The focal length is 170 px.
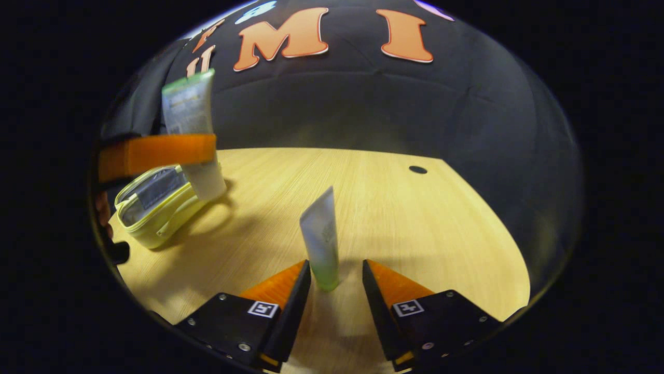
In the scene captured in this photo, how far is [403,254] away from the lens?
200mm

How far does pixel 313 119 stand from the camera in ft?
1.71

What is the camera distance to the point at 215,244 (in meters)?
0.21

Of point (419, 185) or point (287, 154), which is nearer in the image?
point (419, 185)

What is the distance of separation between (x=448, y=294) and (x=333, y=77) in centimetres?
59.4

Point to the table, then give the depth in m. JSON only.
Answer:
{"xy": [415, 218], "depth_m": 0.259}

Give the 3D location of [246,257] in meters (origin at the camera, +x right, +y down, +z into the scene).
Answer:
(-0.109, 0.081, 0.195)

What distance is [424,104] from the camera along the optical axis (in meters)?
0.39

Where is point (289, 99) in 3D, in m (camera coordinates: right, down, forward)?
(-0.135, -0.400, 0.472)

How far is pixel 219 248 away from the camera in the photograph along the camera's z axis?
0.666ft

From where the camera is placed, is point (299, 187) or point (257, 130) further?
point (257, 130)

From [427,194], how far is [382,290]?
0.30 m

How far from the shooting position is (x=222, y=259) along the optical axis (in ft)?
0.61

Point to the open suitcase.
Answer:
(155, 207)

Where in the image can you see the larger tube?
[188, 104]

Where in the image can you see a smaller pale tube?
[321, 236]

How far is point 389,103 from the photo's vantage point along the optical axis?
1.380 ft

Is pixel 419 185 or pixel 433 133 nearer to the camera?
pixel 419 185

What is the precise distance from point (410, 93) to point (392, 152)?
25.0cm

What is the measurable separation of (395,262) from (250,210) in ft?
0.83

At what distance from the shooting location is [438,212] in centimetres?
26.8
